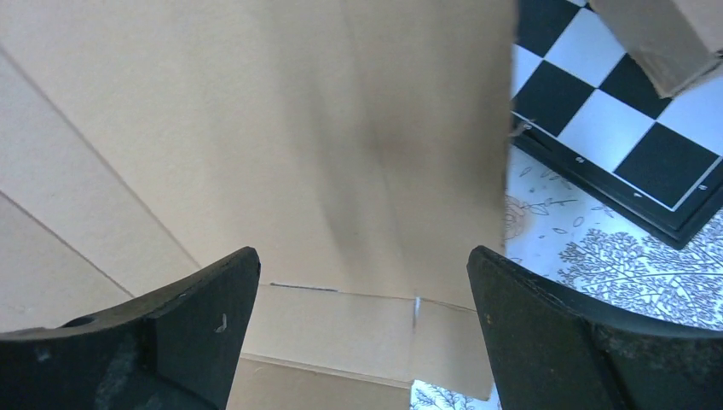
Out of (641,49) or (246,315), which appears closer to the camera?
(246,315)

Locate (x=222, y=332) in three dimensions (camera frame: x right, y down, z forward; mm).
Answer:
(-43, 37, 111)

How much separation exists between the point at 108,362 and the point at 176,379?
2.6 cm

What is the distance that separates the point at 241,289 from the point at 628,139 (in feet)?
0.71

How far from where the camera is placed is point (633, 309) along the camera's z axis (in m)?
0.22

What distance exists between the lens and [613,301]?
22.2 centimetres

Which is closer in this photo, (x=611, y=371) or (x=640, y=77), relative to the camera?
(x=611, y=371)

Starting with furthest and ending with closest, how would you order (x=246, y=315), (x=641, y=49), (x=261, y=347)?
(x=261, y=347) → (x=641, y=49) → (x=246, y=315)

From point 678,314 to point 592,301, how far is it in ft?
0.59

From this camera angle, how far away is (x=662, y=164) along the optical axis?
200mm

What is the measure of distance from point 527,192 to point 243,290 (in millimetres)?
191

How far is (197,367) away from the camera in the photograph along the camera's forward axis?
0.313 ft

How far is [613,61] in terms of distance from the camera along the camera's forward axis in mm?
210

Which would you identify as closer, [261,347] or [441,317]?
[441,317]

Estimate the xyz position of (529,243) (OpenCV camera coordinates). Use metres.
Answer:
(0.108, 0.022, 0.240)

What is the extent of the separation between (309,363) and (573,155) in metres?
0.24

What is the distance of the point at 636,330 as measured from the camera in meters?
0.06

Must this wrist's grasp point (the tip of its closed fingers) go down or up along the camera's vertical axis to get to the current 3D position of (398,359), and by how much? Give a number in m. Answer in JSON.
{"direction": "down", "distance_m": 0.090}

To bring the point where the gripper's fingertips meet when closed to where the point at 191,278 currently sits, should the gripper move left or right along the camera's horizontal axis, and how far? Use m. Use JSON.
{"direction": "left", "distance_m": 0.049}

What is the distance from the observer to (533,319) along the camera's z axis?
92mm

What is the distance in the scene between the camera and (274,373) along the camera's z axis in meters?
0.30

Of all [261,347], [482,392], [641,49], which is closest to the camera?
[641,49]

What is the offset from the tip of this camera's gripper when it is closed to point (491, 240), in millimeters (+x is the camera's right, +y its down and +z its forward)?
(68, -2, 47)

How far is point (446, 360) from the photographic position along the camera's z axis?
0.834ft

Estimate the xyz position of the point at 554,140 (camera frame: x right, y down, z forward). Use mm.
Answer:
(113, -41, 219)

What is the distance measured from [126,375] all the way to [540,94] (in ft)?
0.78

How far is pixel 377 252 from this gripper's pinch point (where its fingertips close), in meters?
0.08
